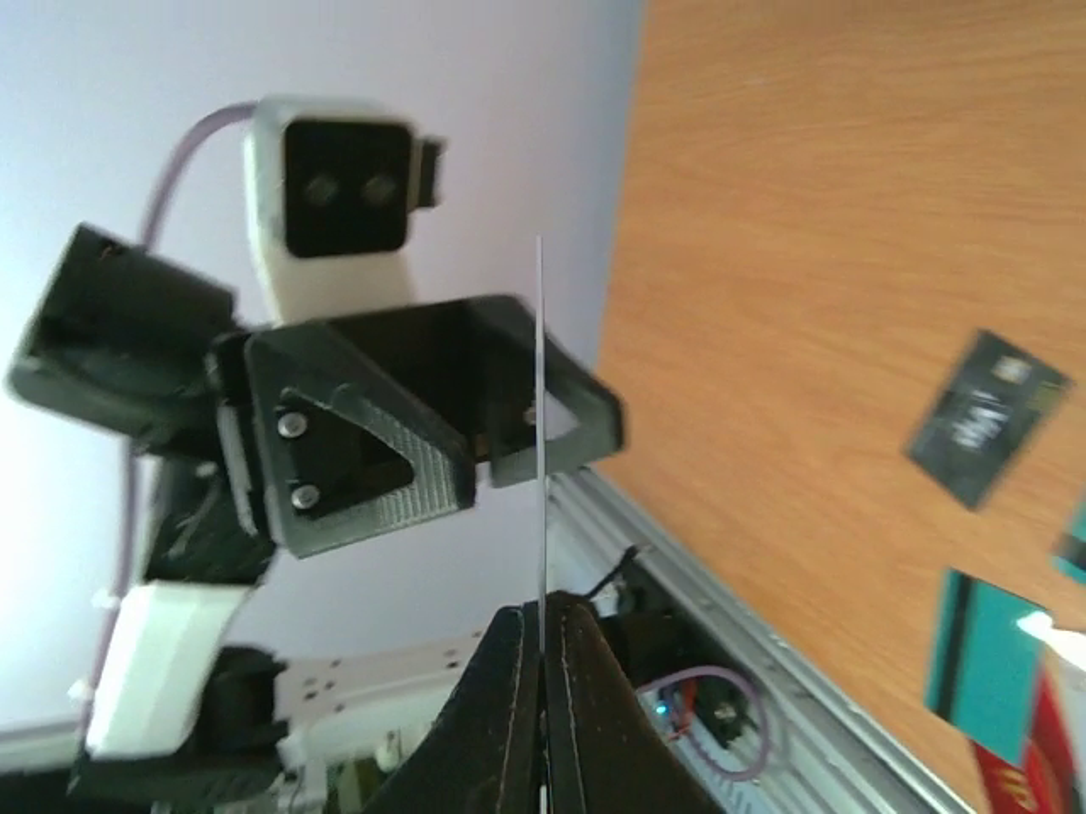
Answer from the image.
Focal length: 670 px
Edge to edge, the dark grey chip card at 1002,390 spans 5 cm.
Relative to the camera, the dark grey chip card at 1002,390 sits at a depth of 34 cm.
